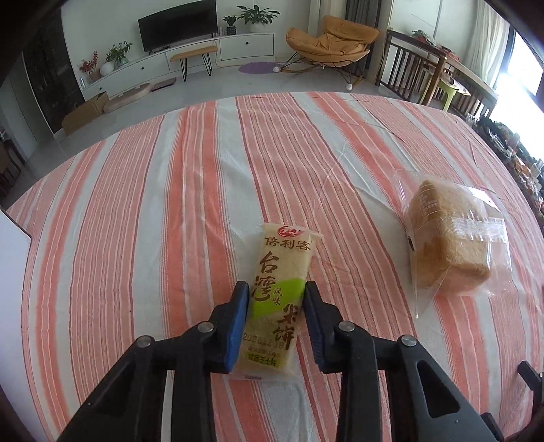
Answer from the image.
Is the width of the long packet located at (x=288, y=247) smaller than 40 millimetres? Write 1 for yes and 0 for no.
1
Seen in the photo, is the long packet positioned left or right of the orange-and-white striped cloth located at (x=144, y=229)?
Right
